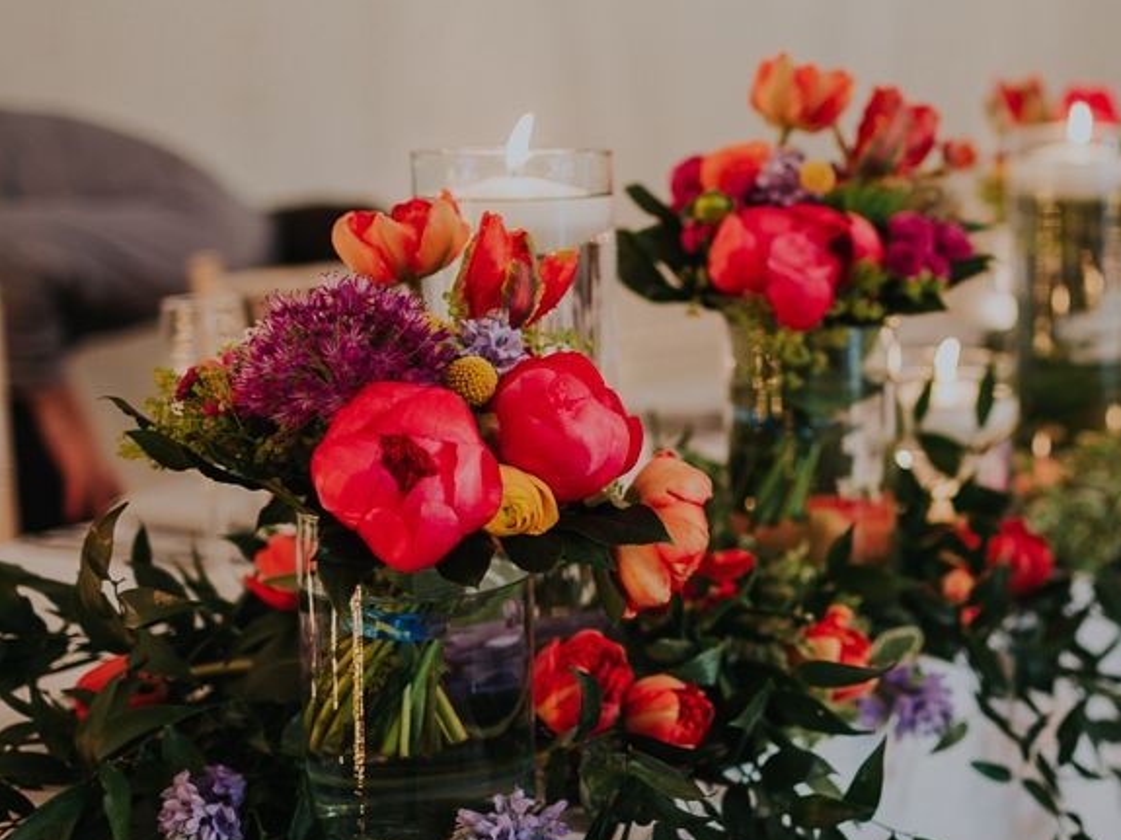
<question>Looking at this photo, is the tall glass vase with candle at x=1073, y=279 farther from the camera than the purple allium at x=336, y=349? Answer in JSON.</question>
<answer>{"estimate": true}</answer>
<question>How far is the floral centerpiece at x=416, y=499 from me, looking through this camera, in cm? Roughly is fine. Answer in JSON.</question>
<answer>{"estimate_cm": 100}</answer>
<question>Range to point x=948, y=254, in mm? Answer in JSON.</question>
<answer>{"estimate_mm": 1403}</answer>
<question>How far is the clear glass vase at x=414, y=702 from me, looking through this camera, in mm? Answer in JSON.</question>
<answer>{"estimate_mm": 1088}</answer>
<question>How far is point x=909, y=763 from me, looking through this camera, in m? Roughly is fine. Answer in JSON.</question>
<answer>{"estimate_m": 1.38}</answer>
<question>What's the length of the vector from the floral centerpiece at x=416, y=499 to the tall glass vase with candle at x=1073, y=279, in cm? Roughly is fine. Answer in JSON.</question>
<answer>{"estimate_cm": 92}</answer>
